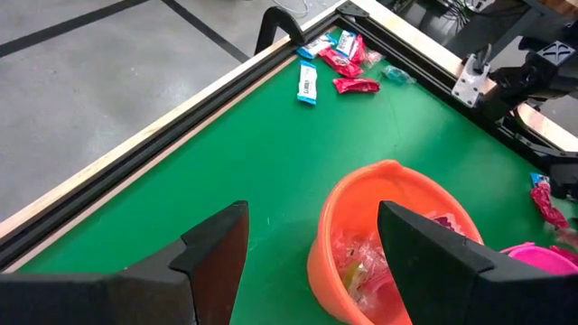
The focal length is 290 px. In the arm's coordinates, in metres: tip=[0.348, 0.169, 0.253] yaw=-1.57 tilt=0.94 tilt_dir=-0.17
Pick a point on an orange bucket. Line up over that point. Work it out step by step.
Orange bucket: at (384, 181)
Going straight down, the gripper lands at: (247, 305)
Offset right in the image ~ 0.121 m
Offset up in the image ~ 0.107 m
Image right, in the arm's axes = (cos(yaw), sin(yaw)) = (cos(-1.57), sin(-1.57)) = (0.001, -1.000)
Image up, in the arm's axes = (-sin(yaw), cos(yaw)) = (1.000, 0.001)
Move = offset right * image right + offset up * image up = 0.121 * (0.001, -1.000) + 0.107 * (1.000, 0.001) = (0.107, -0.121) m
Target = tip + move = (0.348, 0.169) + (0.107, -0.121) = (0.455, 0.048) m
Distance to move = sqrt(0.107**2 + (-0.121)**2) = 0.162 m
Lined up to begin with (within 0.02 m)? 0.162 >= 0.02, so no
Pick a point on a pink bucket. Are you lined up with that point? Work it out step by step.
Pink bucket: at (528, 253)
Going straight down, the gripper lands at: (247, 305)
Offset right in the image ~ 0.293 m
Offset up in the image ~ 0.047 m
Image right, in the arm's axes = (cos(yaw), sin(yaw)) = (cos(-1.57), sin(-1.57)) = (0.001, -1.000)
Image up, in the arm's axes = (-sin(yaw), cos(yaw)) = (1.000, 0.001)
Move = offset right * image right + offset up * image up = 0.293 * (0.001, -1.000) + 0.047 * (1.000, 0.001) = (0.047, -0.293) m
Target = tip + move = (0.348, 0.169) + (0.047, -0.293) = (0.395, -0.124) m
Distance to move = sqrt(0.047**2 + (-0.293)**2) = 0.297 m
Lined up (within 0.02 m)? 0.297 >= 0.02, so no
